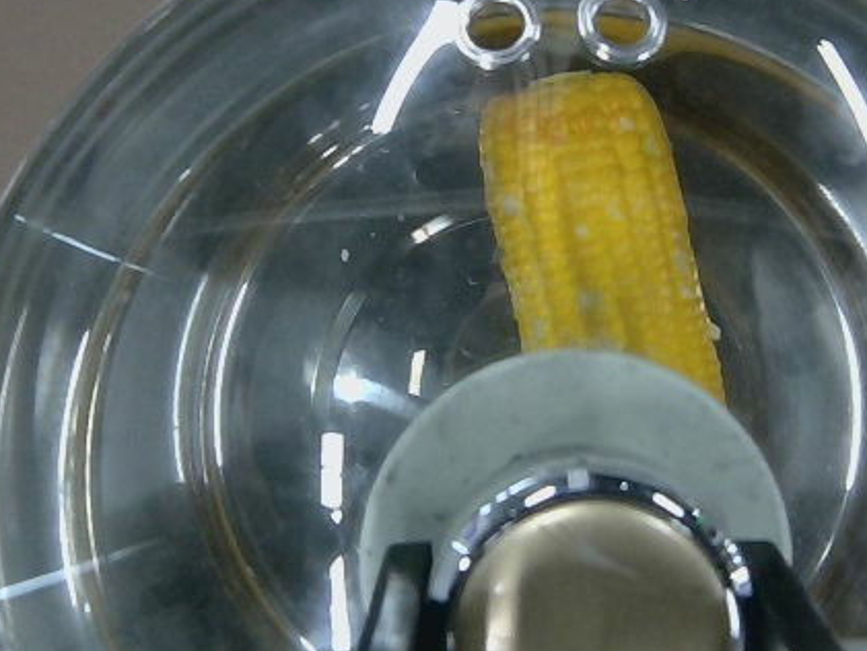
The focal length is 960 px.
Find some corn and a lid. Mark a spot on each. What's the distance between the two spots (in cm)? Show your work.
Corn: pixel (583, 198), depth ≈ 22.8 cm
Lid: pixel (237, 270), depth ≈ 23.6 cm
Difference in the image plane ≈ 8.6 cm
Depth difference = 23.6 - 22.8 = 0.8 cm
Straight-line distance = sqrt(difference in the image plane^2 + depth difference^2) = sqrt(8.6^2 + 0.8^2) = 8.6 cm
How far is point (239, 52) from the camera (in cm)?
19.2
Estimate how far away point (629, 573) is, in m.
0.127
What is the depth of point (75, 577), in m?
0.197
